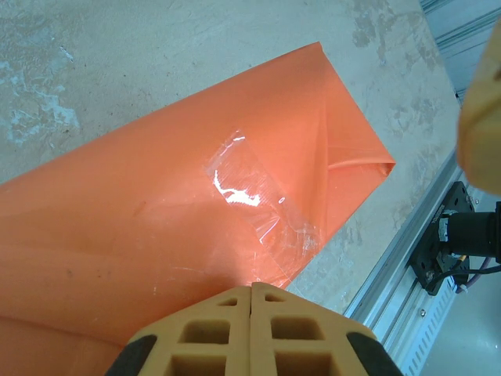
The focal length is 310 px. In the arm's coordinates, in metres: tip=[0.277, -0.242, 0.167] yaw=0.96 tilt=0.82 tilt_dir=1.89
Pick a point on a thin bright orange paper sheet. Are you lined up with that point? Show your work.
Thin bright orange paper sheet: pixel (214, 195)
Where the gripper would land if lowered straight down: (134, 262)
Error right in the picture ≈ -0.015 m (as if seen from straight overhead; perspective puts the point's pixel right of the landing spot)
Error up in the picture ≈ 0.030 m
Picture right, in the arm's axes = (cos(yaw), sin(yaw)) = (cos(0.96), sin(0.96)) = (0.574, 0.819)
Picture up, in the arm's axes = (-sin(yaw), cos(yaw)) = (-0.819, 0.574)
Move = error right × picture right + error up × picture up = -0.015 × (0.574, 0.819) + 0.030 × (-0.819, 0.574) = (-0.033, 0.005) m
New position = tip + move = (0.277, -0.242) + (-0.033, 0.005) = (0.244, -0.237) m
Length of the move = √((-0.033)² + 0.005²) = 0.033 m
Lined up (within 0.02 m)? 0.033 ≥ 0.02, so no
